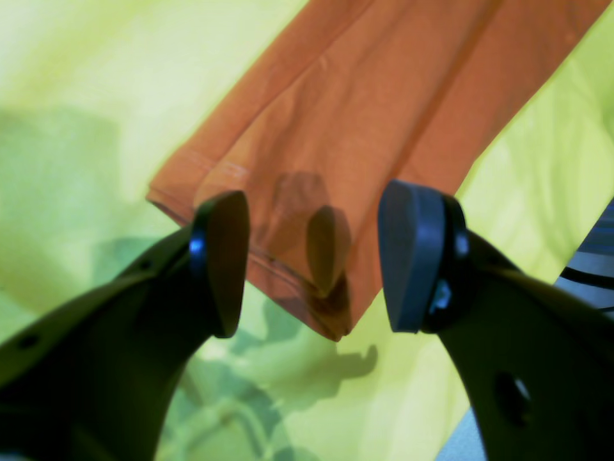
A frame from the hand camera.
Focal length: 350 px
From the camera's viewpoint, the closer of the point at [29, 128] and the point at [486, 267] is the point at [486, 267].
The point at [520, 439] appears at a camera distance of 66 mm.
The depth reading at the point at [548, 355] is 58 mm.
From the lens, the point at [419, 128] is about 198 mm away.
